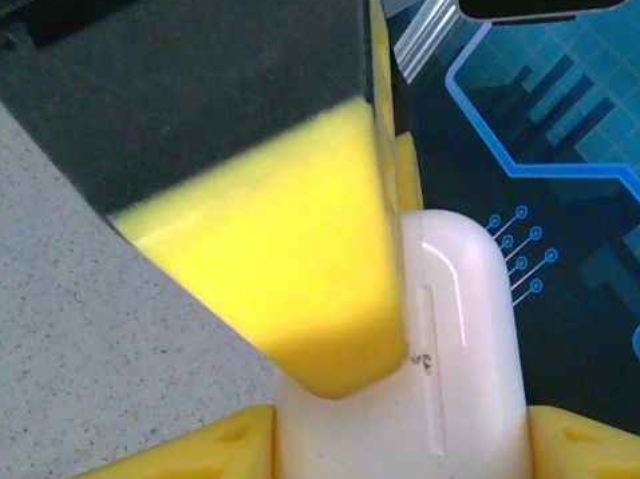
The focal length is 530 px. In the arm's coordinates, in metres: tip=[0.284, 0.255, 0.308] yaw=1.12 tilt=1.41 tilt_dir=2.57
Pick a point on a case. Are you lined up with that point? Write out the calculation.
Case: at (455, 412)
Where the gripper would land, going straight down: (404, 436)
Offset right in the picture ≈ -0.001 m
Offset up in the picture ≈ -0.004 m
Picture right, in the arm's axes = (cos(yaw), sin(yaw)) = (cos(1.12), sin(1.12)) = (0.436, 0.900)
Picture up, in the arm's axes = (-sin(yaw), cos(yaw)) = (-0.900, 0.436)
Move = offset right × picture right + offset up × picture up = -0.001 × (0.436, 0.900) + (-0.004) × (-0.900, 0.436) = (0.003, -0.003) m
Goal = tip + move = (0.284, 0.255) + (0.003, -0.003) = (0.287, 0.252) m
Length of the move = √(0.003² + (-0.003)²) = 0.004 m
Lined up (within 0.02 m)? 0.004 < 0.02, so yes
